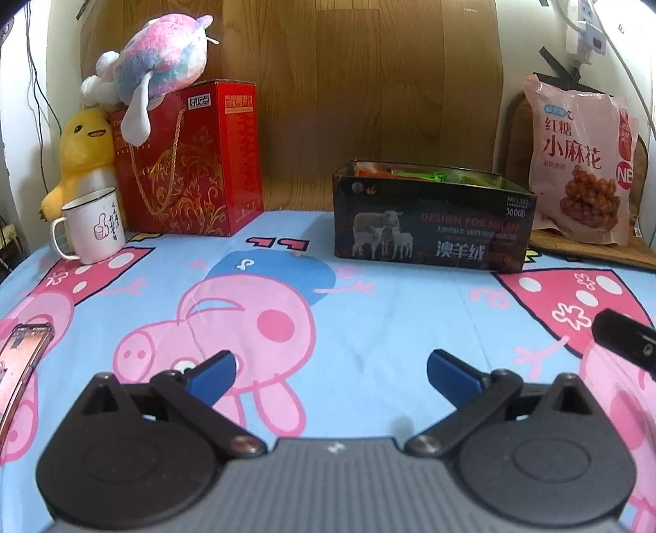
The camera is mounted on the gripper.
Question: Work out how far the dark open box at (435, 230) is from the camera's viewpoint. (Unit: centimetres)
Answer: 27.4 centimetres.

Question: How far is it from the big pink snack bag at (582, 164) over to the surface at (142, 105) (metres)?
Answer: 0.571 metres.

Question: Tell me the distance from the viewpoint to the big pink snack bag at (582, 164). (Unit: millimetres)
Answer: 298 millimetres.

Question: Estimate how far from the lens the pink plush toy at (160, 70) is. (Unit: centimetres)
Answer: 25.4 centimetres.

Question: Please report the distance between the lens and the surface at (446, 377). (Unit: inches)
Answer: 4.7 inches.

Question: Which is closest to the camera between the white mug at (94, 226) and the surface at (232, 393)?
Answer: The surface at (232, 393).

